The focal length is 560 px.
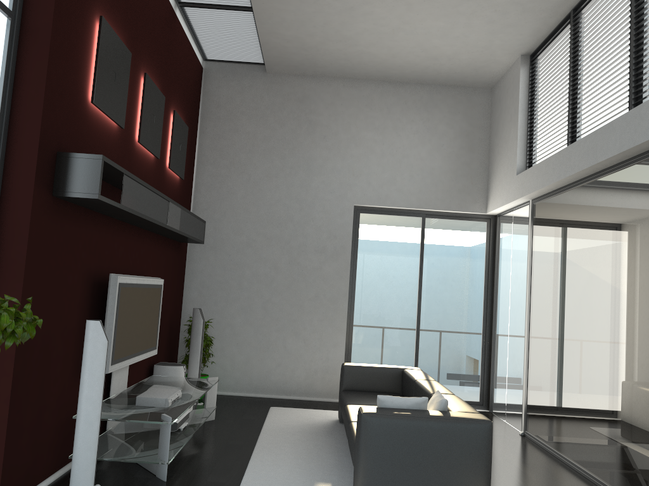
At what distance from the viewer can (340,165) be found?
786 centimetres

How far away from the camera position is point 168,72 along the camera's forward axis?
626cm

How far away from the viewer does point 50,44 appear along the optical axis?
11.7 feet

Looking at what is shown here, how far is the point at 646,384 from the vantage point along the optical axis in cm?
411

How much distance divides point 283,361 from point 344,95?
380 cm

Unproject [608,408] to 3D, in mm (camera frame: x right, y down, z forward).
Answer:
(2331, 1359, 4608)

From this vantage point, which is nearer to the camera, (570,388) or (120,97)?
(120,97)

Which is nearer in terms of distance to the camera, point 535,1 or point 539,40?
point 535,1

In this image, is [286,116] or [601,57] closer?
[601,57]

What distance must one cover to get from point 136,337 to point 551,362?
4102 millimetres

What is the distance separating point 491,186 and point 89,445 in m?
5.90

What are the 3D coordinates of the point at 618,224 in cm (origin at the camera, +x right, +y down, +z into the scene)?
(243, -15, 464)

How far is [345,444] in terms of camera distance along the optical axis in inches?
214

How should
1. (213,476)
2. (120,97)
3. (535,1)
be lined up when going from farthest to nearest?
(535,1), (120,97), (213,476)

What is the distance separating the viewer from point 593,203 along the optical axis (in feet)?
16.7

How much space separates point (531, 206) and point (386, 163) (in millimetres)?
2130

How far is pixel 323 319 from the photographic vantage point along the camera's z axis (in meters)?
7.67

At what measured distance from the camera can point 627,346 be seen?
4.40 metres

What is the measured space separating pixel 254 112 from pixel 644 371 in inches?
226

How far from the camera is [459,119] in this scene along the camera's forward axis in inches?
313

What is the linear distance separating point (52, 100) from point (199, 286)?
4.30 metres

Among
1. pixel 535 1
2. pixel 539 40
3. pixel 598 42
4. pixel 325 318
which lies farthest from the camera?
pixel 325 318

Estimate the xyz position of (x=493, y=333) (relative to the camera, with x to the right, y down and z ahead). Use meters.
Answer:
(2.31, 1.24, 7.67)
